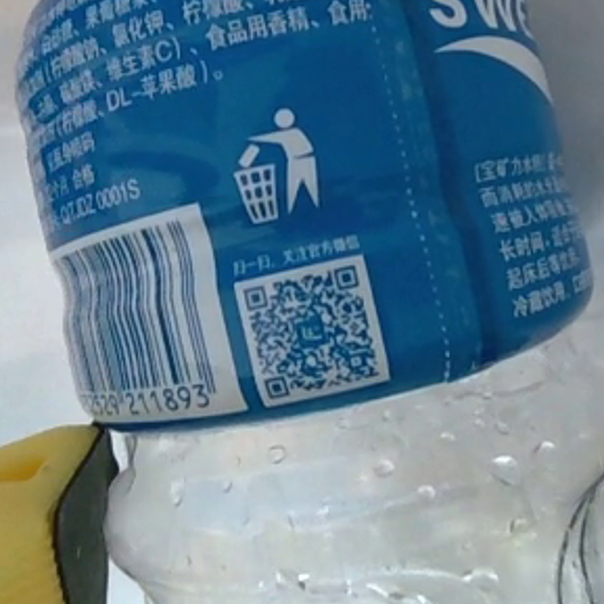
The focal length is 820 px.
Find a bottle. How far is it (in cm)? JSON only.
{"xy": [310, 218], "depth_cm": 7.0}
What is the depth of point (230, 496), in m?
0.078
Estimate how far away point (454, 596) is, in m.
0.080
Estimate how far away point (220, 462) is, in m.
0.078
